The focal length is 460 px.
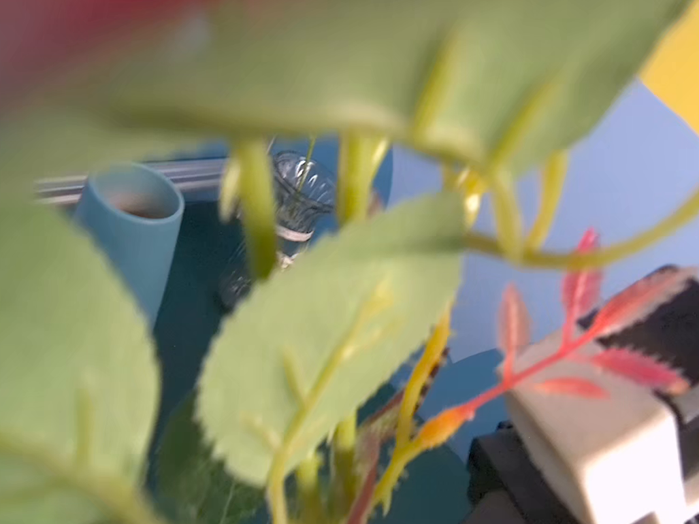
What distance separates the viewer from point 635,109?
505 millimetres

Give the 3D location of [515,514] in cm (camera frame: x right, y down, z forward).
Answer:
(6.2, 8.8, 15.7)

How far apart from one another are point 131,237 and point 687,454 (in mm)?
368

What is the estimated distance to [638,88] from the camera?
19.71 inches

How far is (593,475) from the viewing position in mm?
89

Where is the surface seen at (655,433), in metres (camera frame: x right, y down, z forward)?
(0.063, 0.033, 0.087)

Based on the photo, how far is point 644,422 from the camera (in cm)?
8.8

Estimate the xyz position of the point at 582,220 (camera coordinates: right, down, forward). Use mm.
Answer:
(297, -46, 563)

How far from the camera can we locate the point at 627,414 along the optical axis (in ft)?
0.297

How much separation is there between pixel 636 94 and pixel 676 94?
39 mm

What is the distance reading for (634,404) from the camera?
9.1cm

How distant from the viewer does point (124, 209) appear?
376mm

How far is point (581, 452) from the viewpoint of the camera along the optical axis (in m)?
0.090

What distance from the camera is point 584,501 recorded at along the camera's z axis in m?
0.093
